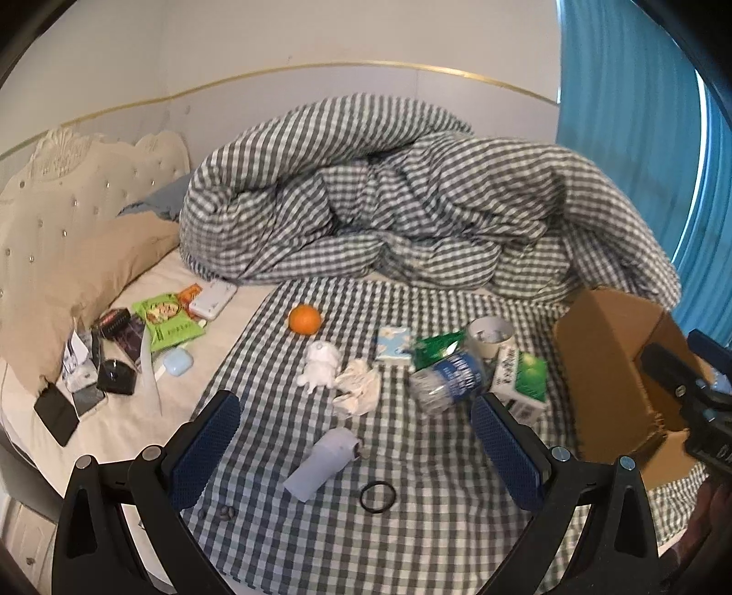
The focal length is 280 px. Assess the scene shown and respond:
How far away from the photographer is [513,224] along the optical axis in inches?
18.40

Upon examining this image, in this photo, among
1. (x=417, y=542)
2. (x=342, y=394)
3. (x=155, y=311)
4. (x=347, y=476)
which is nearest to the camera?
(x=417, y=542)

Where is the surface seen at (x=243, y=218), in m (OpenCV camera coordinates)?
(-0.193, -0.165, 0.441)

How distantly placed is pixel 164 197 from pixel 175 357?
926mm

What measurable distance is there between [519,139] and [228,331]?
650 mm

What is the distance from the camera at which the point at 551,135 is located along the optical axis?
36.87 inches

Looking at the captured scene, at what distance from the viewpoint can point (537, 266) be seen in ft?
1.652

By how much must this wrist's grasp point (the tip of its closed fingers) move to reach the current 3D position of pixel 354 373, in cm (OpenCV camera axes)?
(-0.1, 4.5, 24.1)

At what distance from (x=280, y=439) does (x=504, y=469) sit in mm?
312

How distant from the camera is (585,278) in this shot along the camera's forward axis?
436mm

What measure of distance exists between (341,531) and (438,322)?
378 mm

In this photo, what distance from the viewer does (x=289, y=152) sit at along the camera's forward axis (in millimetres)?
406

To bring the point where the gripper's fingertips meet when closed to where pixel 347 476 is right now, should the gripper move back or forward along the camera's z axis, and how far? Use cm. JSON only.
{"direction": "forward", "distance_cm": 15.5}

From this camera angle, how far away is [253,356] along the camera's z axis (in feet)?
1.351

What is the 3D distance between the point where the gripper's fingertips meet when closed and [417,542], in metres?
0.229

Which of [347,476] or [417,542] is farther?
[347,476]

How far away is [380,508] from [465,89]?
1476 mm

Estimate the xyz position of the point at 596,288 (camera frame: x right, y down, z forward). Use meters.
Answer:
(0.492, -0.052, 0.417)

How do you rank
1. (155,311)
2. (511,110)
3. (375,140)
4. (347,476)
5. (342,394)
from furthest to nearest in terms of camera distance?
(511,110), (375,140), (155,311), (342,394), (347,476)

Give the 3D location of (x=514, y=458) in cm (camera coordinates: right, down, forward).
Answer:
(4.9, 4.4, 6.8)

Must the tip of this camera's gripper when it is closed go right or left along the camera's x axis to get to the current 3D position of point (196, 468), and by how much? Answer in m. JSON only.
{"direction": "left", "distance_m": 0.049}

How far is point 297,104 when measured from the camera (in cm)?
106.2

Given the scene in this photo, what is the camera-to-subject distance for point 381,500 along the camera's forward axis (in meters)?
0.259

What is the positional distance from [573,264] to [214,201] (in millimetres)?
696

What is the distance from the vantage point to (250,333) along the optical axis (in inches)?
17.85

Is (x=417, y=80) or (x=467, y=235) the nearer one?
(x=467, y=235)

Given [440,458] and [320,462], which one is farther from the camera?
[440,458]
